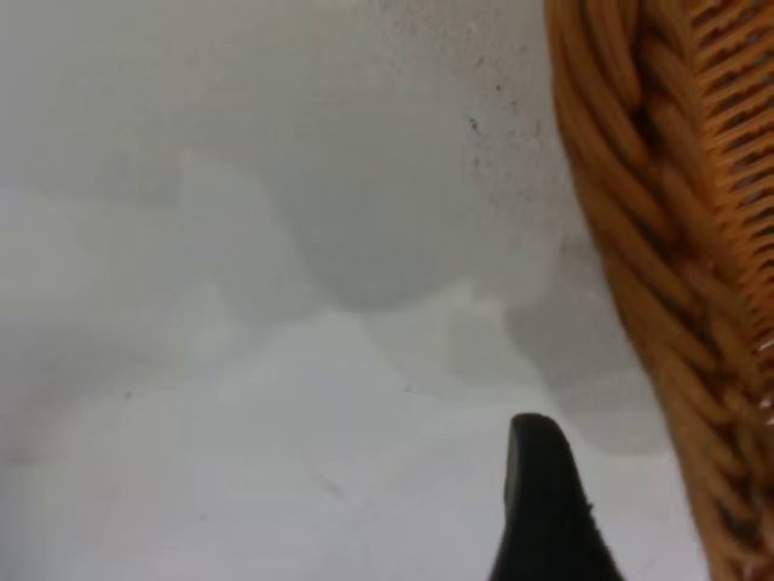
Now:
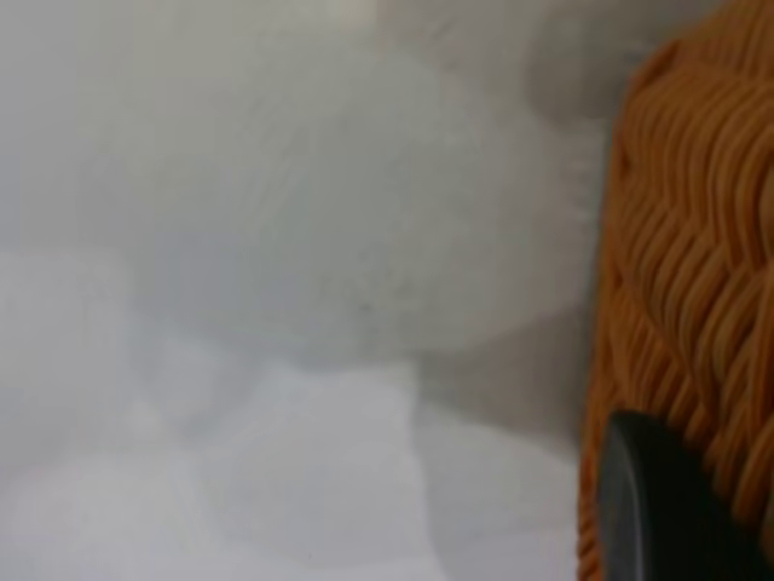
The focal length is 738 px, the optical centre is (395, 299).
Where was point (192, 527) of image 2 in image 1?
[307, 355]
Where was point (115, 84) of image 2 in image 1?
out of view
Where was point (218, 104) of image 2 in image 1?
out of view
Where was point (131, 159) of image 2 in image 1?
out of view
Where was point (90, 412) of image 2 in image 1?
[222, 231]
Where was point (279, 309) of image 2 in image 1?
[397, 135]
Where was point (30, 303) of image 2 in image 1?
[176, 116]
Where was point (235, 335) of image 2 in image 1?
[355, 161]
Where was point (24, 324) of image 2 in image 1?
[169, 138]
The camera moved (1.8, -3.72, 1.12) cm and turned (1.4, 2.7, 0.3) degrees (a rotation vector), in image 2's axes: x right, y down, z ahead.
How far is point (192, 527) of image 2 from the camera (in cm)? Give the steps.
In image 1: (307, 355)
Lens distortion: small
Without the rotation = (307, 355) rotated by (-1.4, -2.7, -0.3) degrees = (272, 374)
Parallax in y = 374 - 527 = -153 px
Pixels from centre = 374 - 299 = 75 px
Depth = (focal length × move down - pixels from centre × move ahead) / parallax = (738 × (-3.72) - 75 × 1.12) / (-153) = (-2745.36 - 84) / (-153) = -2829.36 / (-153) = 18.5 cm
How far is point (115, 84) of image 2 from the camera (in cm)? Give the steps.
In image 1: out of view, so can't triangulate
Depth by eye ≈ 13.9 cm
